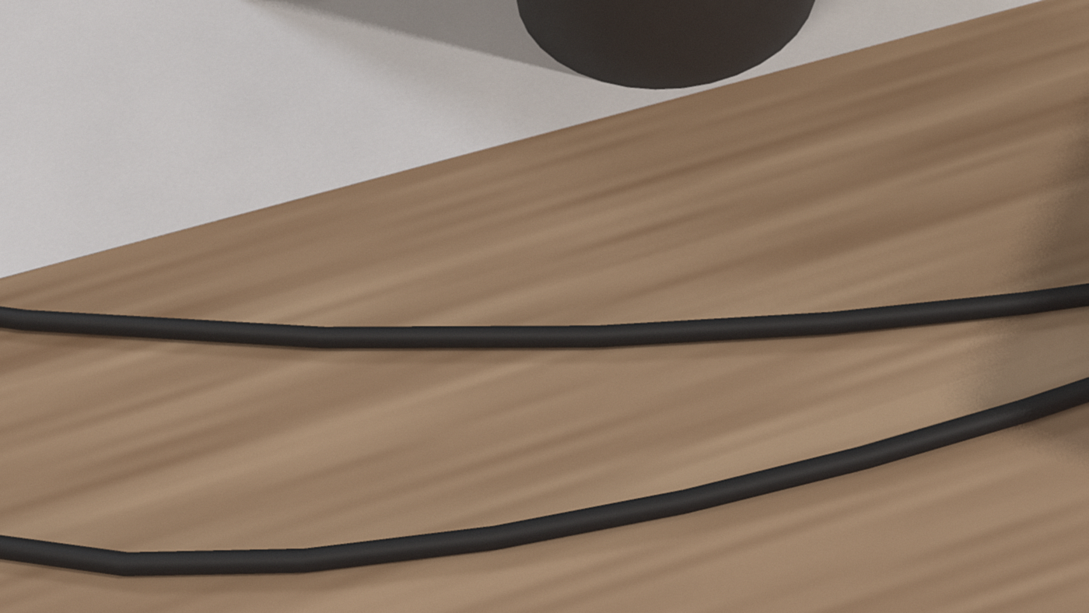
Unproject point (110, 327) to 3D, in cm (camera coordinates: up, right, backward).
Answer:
(-0.3, -7.3, -23.3)

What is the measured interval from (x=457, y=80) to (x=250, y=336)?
0.068 meters

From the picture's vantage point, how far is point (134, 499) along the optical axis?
0.711 ft

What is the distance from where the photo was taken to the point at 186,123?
0.867 feet

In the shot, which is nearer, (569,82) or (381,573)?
(381,573)

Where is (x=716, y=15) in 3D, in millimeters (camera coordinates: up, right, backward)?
(52, 30, -244)

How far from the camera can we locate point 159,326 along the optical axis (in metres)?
0.231

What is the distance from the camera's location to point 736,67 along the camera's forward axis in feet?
0.841

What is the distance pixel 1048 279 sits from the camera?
0.739 ft

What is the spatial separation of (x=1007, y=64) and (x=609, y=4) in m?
0.075

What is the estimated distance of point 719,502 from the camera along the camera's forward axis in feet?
0.670

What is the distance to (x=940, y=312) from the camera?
0.219 m

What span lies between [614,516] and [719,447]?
2.1 cm

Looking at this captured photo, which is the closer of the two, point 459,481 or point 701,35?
point 459,481

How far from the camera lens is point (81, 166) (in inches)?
10.23

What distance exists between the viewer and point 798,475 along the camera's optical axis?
20.4cm

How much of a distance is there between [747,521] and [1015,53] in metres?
0.110

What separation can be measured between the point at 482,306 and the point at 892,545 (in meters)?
0.077

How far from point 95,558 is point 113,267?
0.059m

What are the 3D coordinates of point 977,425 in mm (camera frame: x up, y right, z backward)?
(-18, 65, -207)
